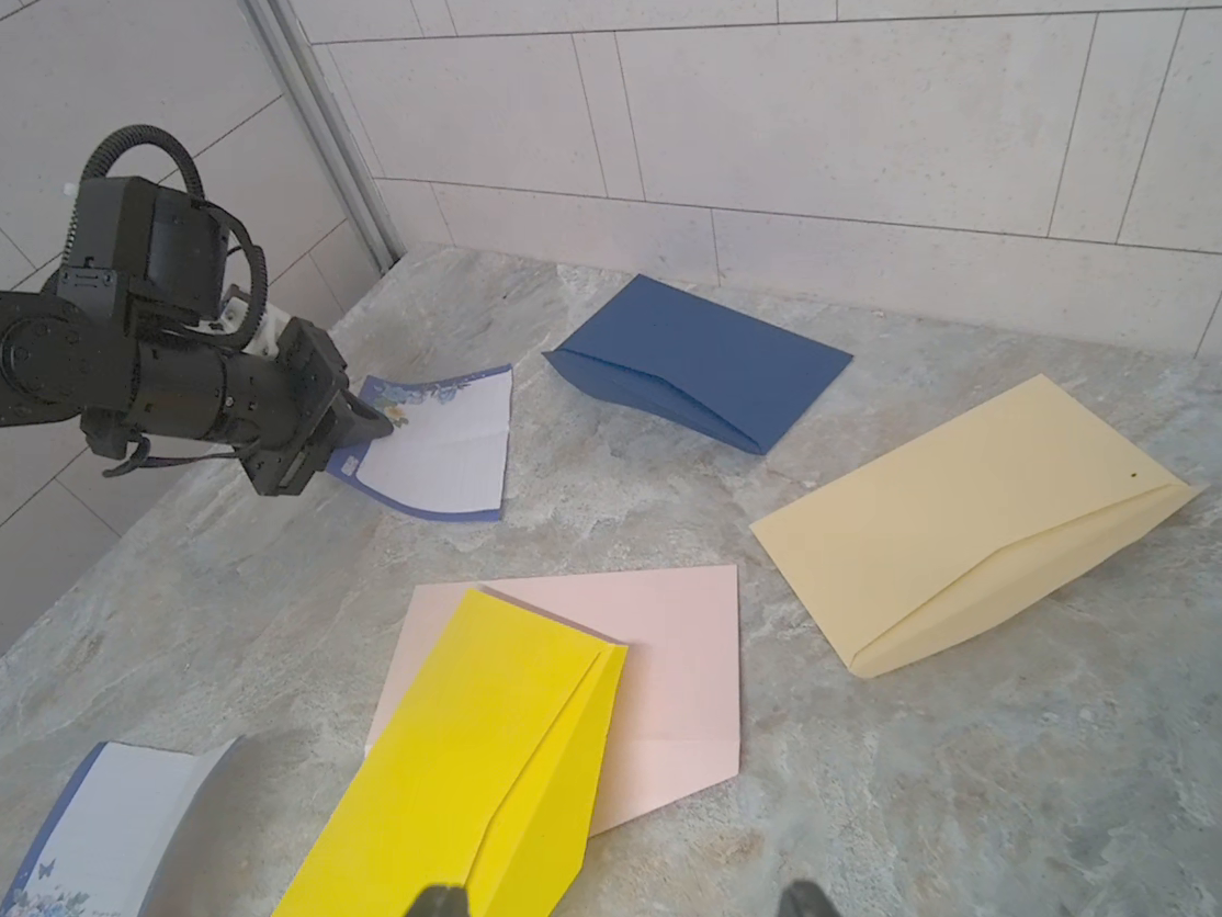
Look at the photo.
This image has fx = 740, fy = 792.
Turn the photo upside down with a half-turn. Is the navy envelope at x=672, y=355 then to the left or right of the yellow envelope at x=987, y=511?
Right
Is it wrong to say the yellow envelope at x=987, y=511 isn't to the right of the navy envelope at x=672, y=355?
Yes
